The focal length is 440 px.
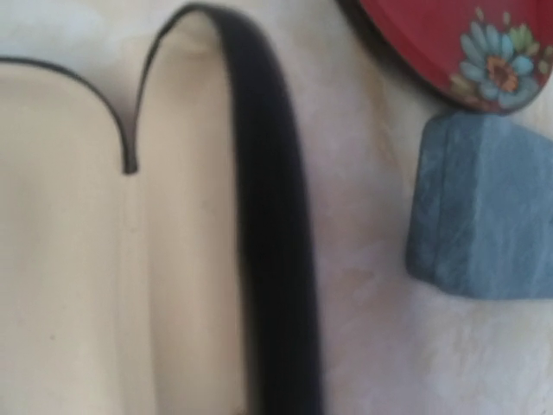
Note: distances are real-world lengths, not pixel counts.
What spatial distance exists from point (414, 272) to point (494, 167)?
4.9 cm

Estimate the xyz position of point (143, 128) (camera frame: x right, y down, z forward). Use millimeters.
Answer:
(-34, -21, 115)

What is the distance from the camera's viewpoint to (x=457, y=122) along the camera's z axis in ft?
0.489

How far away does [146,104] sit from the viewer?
0.117 metres

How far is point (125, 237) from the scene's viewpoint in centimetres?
11.5

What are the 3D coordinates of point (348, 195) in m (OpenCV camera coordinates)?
(0.027, -0.004, 0.152)

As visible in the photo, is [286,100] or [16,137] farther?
[286,100]

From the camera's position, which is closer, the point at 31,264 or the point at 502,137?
the point at 31,264

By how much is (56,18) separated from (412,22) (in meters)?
0.122

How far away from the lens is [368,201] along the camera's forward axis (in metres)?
0.156

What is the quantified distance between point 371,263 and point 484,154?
5.5 centimetres

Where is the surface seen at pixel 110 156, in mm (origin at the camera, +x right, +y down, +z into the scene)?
(-43, -13, 112)

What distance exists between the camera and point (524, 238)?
148mm

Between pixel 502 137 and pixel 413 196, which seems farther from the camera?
pixel 413 196

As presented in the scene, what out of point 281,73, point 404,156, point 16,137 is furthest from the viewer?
point 404,156

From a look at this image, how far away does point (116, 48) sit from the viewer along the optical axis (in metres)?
0.115

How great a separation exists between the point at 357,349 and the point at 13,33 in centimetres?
15.0

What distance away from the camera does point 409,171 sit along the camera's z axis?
16.5cm

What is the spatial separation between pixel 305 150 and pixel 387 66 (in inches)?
1.98

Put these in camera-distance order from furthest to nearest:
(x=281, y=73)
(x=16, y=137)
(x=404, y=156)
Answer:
(x=404, y=156) → (x=281, y=73) → (x=16, y=137)

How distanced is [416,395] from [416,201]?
0.082 metres

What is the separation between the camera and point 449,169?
148 millimetres

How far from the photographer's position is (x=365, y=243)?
0.156 m
